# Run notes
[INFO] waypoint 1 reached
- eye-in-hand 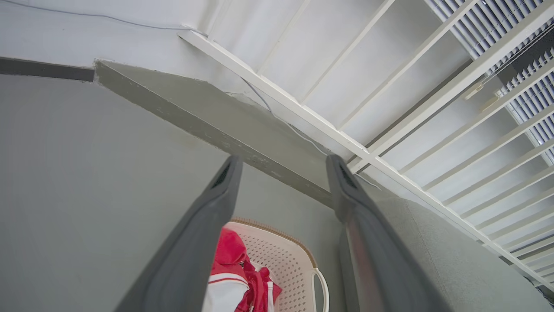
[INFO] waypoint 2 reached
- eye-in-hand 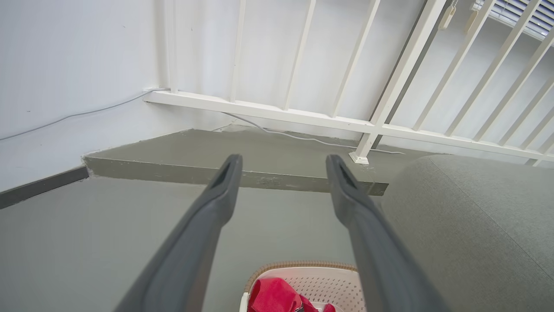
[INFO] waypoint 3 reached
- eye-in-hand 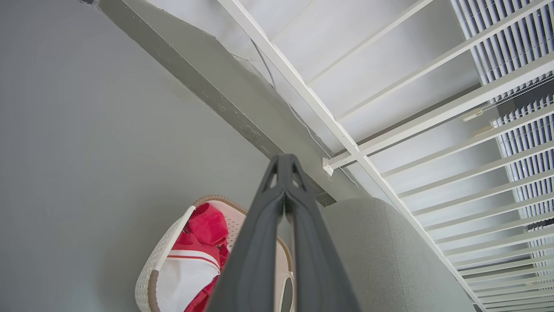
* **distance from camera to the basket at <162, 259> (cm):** 30
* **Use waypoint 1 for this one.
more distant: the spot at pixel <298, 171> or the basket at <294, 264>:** spot at pixel <298, 171>
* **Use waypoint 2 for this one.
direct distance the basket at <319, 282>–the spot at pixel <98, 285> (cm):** 48
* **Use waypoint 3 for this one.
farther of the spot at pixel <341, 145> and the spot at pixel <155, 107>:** spot at pixel <341, 145>
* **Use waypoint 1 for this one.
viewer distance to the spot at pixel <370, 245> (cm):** 6
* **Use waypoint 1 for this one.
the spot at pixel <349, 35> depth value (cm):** 86
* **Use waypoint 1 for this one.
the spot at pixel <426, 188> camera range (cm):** 105
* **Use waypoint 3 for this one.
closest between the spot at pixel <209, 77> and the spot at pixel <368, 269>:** spot at pixel <368, 269>
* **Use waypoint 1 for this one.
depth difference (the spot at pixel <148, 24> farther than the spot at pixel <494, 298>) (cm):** 14
